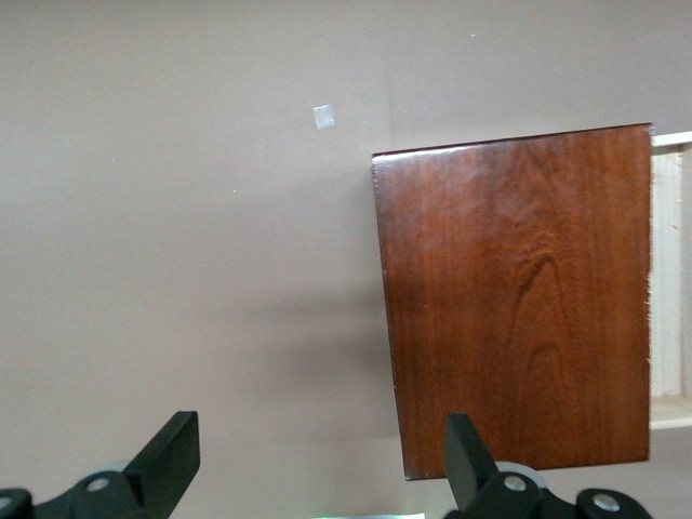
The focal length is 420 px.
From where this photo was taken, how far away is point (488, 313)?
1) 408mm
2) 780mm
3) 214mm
1
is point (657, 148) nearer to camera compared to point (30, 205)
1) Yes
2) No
1
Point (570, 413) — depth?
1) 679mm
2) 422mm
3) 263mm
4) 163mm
2
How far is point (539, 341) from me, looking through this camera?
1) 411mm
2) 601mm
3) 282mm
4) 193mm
1
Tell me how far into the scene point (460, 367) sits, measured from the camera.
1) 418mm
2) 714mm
1
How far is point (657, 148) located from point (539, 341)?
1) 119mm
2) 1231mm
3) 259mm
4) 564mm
3
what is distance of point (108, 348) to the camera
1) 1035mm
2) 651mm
2
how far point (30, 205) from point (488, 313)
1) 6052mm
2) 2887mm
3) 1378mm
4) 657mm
4
